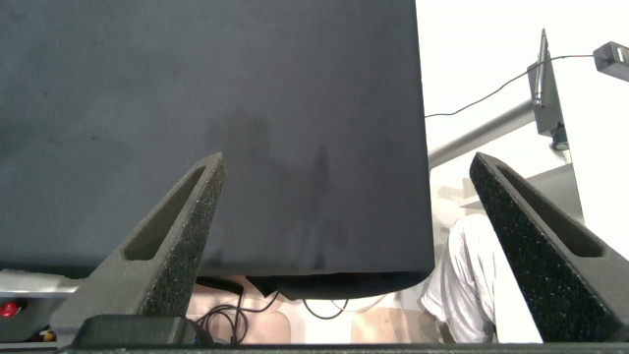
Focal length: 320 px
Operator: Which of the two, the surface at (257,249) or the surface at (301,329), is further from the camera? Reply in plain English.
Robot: For the surface at (257,249) versus the surface at (301,329), the deeper object is the surface at (301,329).
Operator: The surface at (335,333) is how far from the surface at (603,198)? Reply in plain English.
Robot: The segment joining the surface at (603,198) and the surface at (335,333) has a length of 83.0cm.
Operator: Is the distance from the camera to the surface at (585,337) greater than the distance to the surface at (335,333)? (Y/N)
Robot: N
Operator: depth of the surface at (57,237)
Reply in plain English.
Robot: In camera coordinates, the surface at (57,237) has a depth of 26.5cm.
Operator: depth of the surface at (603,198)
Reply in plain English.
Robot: Measured from the camera, the surface at (603,198) is 53.1cm away.
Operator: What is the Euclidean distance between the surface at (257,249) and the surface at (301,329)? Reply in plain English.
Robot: distance from the surface at (257,249) to the surface at (301,329) is roughly 83.1cm
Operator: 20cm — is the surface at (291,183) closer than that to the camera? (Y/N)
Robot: N
